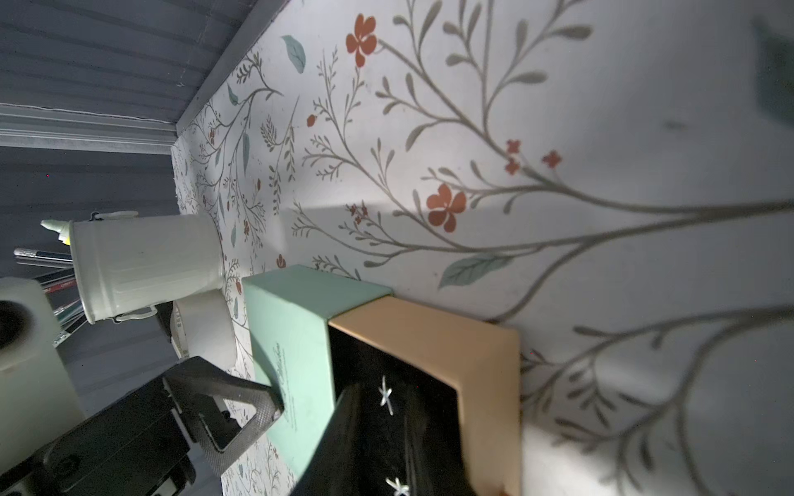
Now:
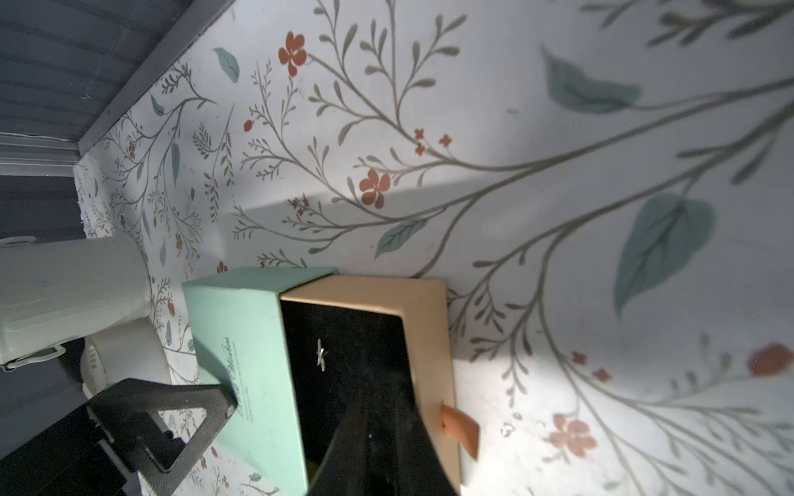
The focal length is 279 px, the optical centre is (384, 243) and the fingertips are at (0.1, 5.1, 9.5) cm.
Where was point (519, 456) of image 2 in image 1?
out of view
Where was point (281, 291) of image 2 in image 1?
[330, 317]
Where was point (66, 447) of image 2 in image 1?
[144, 415]
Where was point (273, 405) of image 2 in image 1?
[316, 425]
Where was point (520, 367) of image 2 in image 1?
[630, 479]
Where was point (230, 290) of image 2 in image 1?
[281, 301]
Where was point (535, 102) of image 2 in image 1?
[724, 114]
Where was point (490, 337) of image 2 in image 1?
[587, 427]
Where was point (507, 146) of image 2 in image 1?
[657, 177]
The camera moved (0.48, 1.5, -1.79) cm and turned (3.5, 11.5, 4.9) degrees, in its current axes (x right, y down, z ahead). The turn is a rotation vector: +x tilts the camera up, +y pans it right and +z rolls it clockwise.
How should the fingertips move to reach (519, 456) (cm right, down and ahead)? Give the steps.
Same point in image 1: out of view, so can't triangulate
Estimated depth: about 9.9 cm
Right of the camera: about 4.8 cm
Down from the camera: about 7.1 cm
Offset = (right, down, depth) - fingertips = (4.8, 7.1, 9.9) - (0.1, 5.1, 9.5) = (4.7, 2.0, 0.4) cm
If I closed now, would that point be between the fingertips? no
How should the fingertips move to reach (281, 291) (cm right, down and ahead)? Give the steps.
Same point in image 1: (330, 317)
Lens distortion: small
With the camera's turn undone = (330, 317) rotated by (-3.5, -11.5, -4.9) degrees = (275, 348)
Disparity in y = 348 - 291 = 57 px
Pixels from centre = 348 - 243 = 105 px
Depth = (focal length * move down - pixels from centre * move ahead) / disparity = (279 * 1.5 - 105 * (-1.79)) / 57 = (418.5 - (-187.95)) / 57 = 606.45 / 57 = 10.6 cm
Right of the camera = (x - centre x) * depth / focal length = (281 - 384) * 10.6 / 279 = -3.9 cm
Down from the camera = (y - centre y) * depth / focal length = (291 - 243) * 10.6 / 279 = 1.8 cm
Offset = (right, down, depth) - fingertips = (-3.9, 1.8, 10.6) - (0.1, 5.1, 9.5) = (-4.0, -3.3, 1.1) cm
If I closed now, would that point be between the fingertips? no
